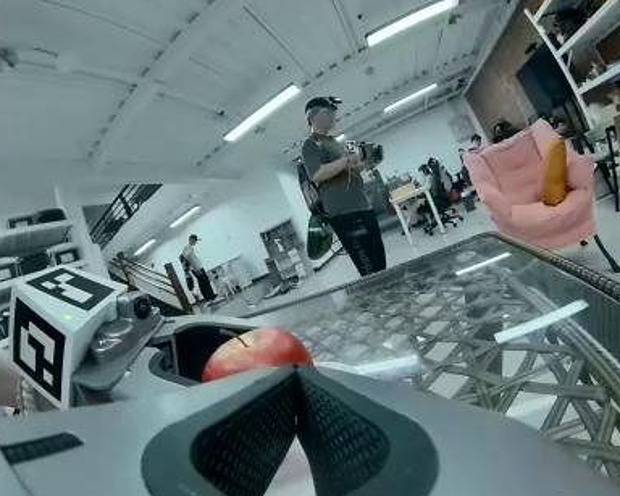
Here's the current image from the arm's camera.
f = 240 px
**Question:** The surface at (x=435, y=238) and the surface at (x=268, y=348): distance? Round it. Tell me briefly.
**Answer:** Between the surface at (x=435, y=238) and the surface at (x=268, y=348), the distance is 3.8 meters.

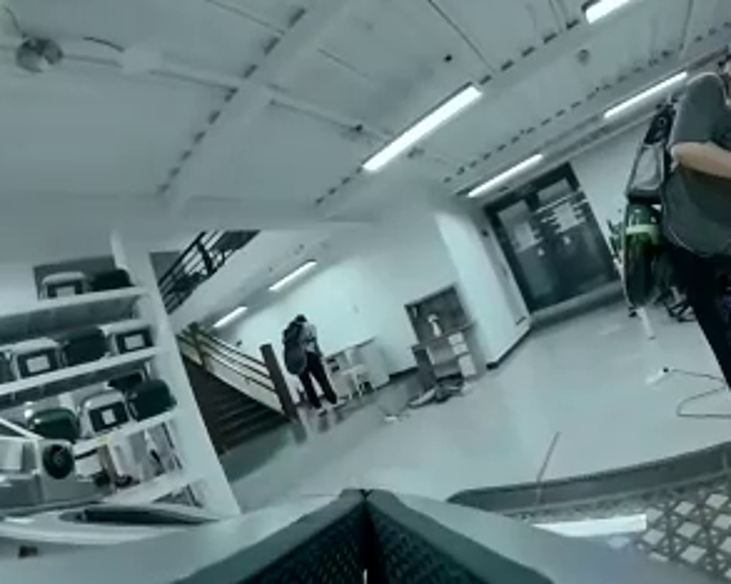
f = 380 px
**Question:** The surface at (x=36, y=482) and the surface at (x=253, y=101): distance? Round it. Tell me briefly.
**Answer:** Between the surface at (x=36, y=482) and the surface at (x=253, y=101), the distance is 2.7 meters.

